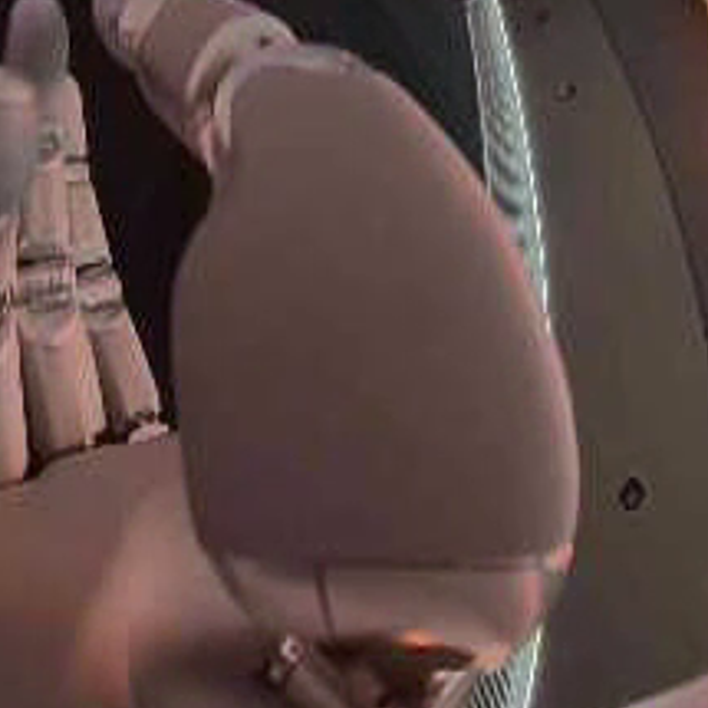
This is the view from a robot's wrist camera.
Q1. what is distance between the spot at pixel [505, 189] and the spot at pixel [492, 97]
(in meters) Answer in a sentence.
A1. The distance from the spot at pixel [505, 189] to the spot at pixel [492, 97] is 0.37 m.

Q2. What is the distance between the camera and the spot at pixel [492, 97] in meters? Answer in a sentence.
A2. From the viewpoint of this photo, the spot at pixel [492, 97] is 1.74 m away.

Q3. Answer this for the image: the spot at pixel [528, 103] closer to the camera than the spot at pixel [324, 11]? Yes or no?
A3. No

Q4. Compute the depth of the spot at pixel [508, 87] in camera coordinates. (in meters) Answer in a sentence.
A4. In this image, the depth of the spot at pixel [508, 87] is roughly 1.71 m.

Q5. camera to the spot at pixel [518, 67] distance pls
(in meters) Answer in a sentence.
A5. The camera sees the spot at pixel [518, 67] at a depth of 1.71 m.

